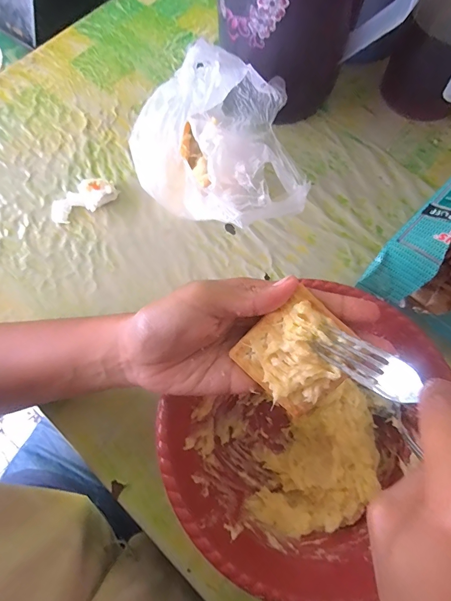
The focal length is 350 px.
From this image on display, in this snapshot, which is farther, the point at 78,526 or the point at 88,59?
the point at 88,59

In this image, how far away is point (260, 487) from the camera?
0.952 feet

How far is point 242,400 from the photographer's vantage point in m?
0.316

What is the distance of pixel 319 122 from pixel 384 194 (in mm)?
123

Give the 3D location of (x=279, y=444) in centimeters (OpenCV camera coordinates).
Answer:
(4.7, 12.5, 30.3)

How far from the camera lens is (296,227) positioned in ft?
1.236

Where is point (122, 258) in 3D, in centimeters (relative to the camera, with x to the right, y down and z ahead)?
(-10.8, -4.5, 36.8)

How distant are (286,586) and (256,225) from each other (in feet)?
0.996

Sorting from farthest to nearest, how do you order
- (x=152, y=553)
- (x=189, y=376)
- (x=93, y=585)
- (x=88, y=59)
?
(x=88, y=59)
(x=152, y=553)
(x=93, y=585)
(x=189, y=376)

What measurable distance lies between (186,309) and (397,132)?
1.232 feet

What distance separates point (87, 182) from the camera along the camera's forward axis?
0.379m

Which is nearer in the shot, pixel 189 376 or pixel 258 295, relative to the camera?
pixel 258 295

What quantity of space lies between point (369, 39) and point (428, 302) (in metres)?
0.259

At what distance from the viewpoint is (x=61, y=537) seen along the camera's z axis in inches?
10.30

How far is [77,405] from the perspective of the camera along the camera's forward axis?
1.019 ft

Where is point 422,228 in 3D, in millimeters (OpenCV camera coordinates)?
(168, -61, 298)

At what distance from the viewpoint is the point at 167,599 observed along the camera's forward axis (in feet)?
0.928

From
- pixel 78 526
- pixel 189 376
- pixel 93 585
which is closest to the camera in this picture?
pixel 189 376

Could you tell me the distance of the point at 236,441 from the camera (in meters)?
0.305

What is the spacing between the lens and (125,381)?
0.787ft

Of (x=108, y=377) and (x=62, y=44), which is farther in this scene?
(x=62, y=44)

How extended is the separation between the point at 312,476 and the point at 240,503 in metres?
0.060

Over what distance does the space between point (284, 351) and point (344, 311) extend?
4.4 centimetres
